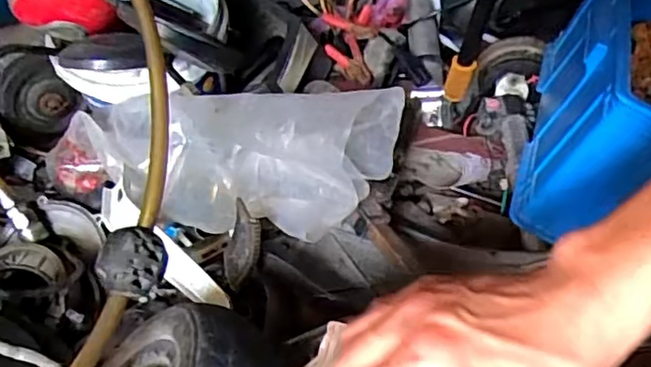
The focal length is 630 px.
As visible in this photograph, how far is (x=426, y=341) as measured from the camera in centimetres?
30.2

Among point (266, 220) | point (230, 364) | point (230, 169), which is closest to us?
point (230, 364)

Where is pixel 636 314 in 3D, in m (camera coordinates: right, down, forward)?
(0.147, 0.062, 0.299)

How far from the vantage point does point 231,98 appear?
1.770 feet

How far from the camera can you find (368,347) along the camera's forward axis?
33.2 centimetres

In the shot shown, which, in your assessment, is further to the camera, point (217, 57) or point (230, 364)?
point (217, 57)

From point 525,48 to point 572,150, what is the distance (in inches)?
11.98

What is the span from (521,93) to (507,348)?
0.51 m

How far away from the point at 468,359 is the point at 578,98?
37.8cm

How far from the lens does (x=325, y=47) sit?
81.0cm

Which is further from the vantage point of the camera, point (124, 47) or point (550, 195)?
point (124, 47)

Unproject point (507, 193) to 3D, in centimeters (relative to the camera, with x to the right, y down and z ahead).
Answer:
(20.1, 1.1, 70.0)

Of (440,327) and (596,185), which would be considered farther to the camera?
(596,185)

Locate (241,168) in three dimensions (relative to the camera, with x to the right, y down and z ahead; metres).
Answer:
(-0.076, -0.014, 0.575)

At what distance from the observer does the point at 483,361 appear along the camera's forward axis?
11.52 inches

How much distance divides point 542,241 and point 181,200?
0.33m

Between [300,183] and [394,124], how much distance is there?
93 mm

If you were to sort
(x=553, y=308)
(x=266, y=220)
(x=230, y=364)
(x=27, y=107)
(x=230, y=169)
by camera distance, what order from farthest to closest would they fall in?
1. (x=27, y=107)
2. (x=230, y=169)
3. (x=266, y=220)
4. (x=230, y=364)
5. (x=553, y=308)

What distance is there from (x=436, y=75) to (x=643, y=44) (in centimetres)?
24.5

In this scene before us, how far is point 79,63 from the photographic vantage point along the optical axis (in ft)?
2.00

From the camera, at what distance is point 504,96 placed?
2.425 ft

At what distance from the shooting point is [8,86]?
0.76 metres

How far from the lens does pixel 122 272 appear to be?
1.258ft
